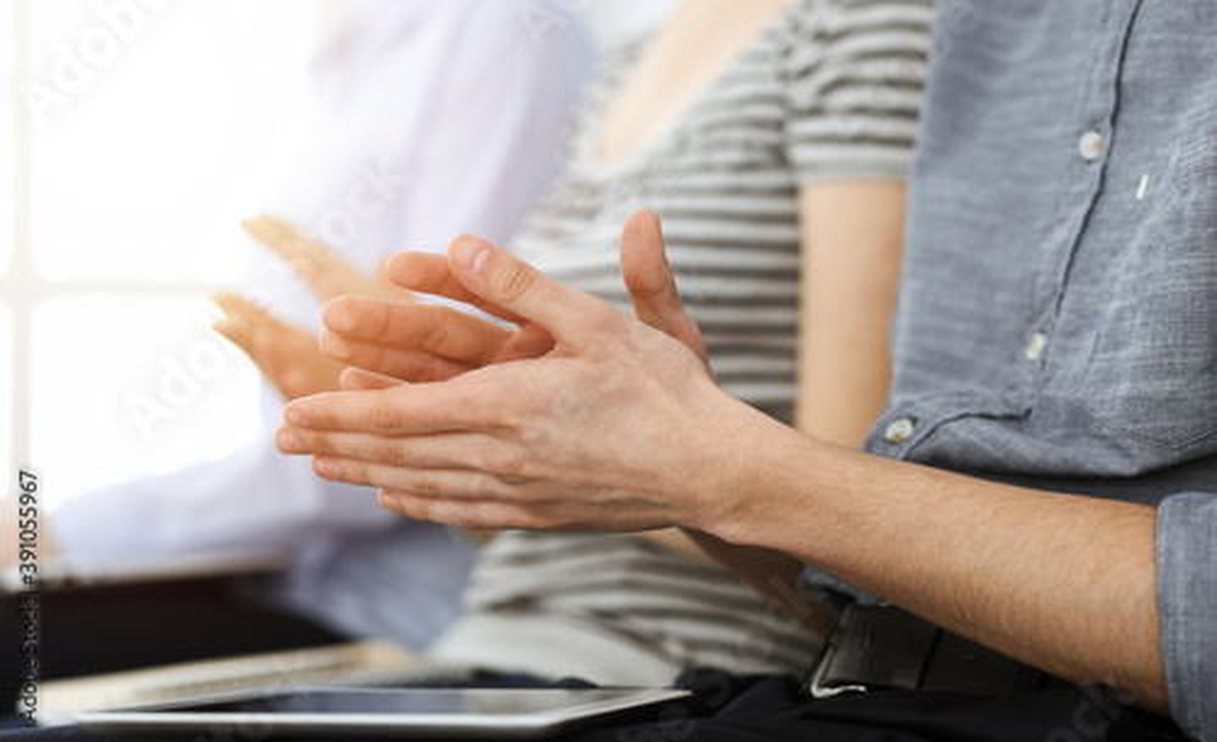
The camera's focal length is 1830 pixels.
Estimate the physical length of the tablet computer from the picture. Answer in mm. No need to be exact.
Answer:
I'd guess 220 mm.
